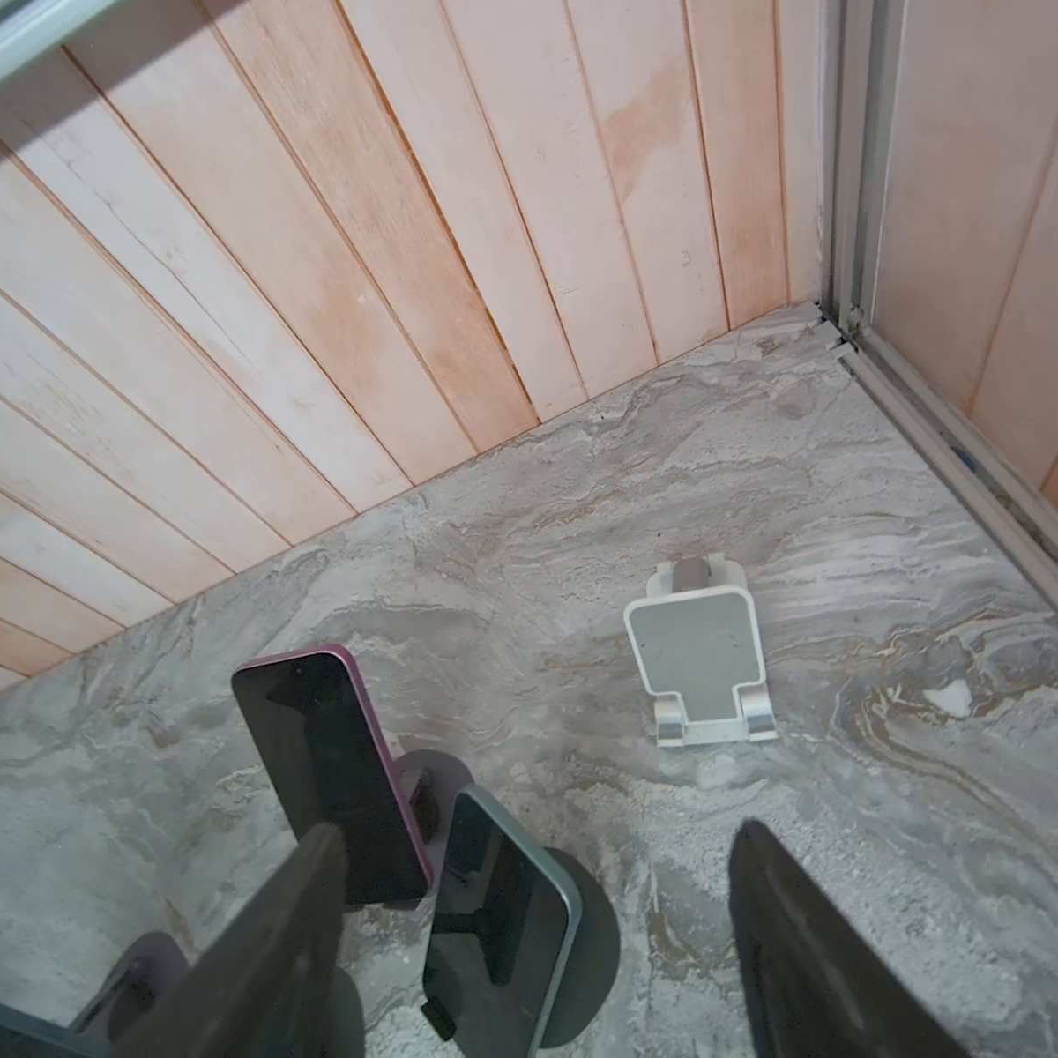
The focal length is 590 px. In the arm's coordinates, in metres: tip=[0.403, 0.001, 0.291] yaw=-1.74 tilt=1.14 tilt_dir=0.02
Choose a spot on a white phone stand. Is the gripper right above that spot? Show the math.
White phone stand: at (690, 626)
Where the gripper would land: (731, 941)
Error right in the image: about 0.013 m, ignoring height (the point only appears left of the landing spot because of the viewpoint)
Error up in the image: about 0.124 m
Image right, in the arm's axes = (cos(yaw), sin(yaw)) = (cos(-1.74), sin(-1.74)) = (-0.168, -0.986)
Image up, in the arm's axes = (-sin(yaw), cos(yaw)) = (0.986, -0.168)
Move = error right * image right + error up * image up = 0.013 * (-0.168, -0.986) + 0.124 * (0.986, -0.168) = (0.120, -0.034) m
New position = tip + move = (0.403, 0.001) + (0.120, -0.034) = (0.523, -0.033) m
Length of the move = sqrt(0.120^2 + (-0.034)^2) = 0.125 m
Lined up (within 0.02 m)? 0.125 >= 0.02, so no
